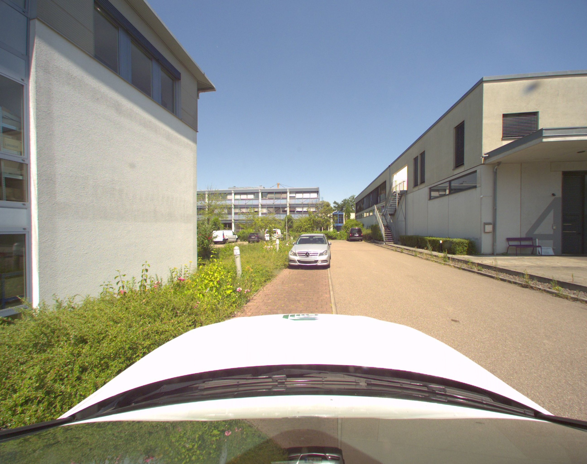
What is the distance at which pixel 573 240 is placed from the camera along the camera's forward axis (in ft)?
37.2

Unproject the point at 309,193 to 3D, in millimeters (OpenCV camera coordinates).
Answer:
(2349, -7645, 45608)

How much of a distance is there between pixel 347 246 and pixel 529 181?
44.8ft

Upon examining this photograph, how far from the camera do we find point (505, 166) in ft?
37.4

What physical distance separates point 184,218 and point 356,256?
381 inches

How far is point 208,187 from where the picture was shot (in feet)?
134

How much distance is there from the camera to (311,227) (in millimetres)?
35092

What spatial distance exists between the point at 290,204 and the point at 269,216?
8065 mm

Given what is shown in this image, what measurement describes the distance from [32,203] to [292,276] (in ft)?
22.2

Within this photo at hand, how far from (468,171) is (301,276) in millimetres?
11949

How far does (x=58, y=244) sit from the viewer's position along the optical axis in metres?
5.29

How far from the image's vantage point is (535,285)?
19.1 ft

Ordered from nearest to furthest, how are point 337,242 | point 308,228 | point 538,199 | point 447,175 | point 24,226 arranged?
point 24,226, point 538,199, point 447,175, point 337,242, point 308,228

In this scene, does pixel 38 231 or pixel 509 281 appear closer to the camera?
pixel 38 231

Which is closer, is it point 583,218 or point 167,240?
point 167,240

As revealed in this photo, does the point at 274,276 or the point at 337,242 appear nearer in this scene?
the point at 274,276

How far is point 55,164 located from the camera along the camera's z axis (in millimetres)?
5211

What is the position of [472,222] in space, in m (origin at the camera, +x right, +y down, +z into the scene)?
(9.78, -0.47, 12.32)

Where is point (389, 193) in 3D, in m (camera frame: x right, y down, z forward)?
(10.10, -4.06, 24.25)

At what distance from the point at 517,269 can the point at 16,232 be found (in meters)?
13.8

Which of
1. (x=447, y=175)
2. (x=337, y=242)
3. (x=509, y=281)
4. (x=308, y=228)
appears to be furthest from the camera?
(x=308, y=228)

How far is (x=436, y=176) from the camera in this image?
53.1 ft

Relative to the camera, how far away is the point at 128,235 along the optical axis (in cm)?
706
